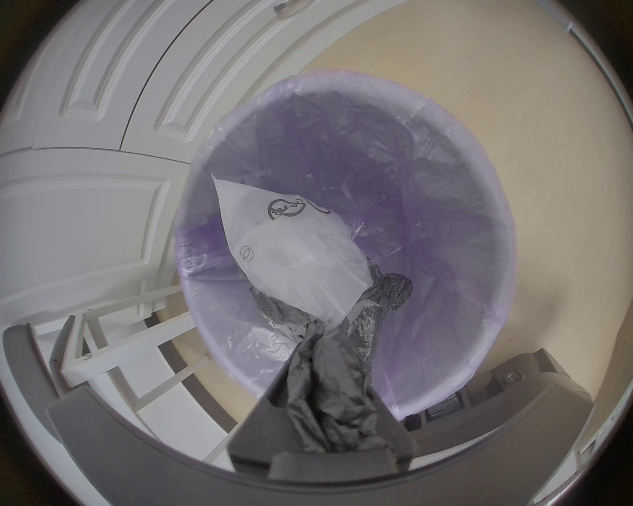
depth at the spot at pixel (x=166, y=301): 66 cm
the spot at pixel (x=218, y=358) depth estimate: 12 cm
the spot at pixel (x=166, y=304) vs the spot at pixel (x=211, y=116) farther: the spot at pixel (x=166, y=304)
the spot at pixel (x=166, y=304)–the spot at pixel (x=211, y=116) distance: 87 cm
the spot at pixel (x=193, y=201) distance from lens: 11 cm
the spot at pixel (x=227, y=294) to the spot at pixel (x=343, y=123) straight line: 17 cm
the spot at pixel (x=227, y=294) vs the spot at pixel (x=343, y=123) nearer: the spot at pixel (x=343, y=123)
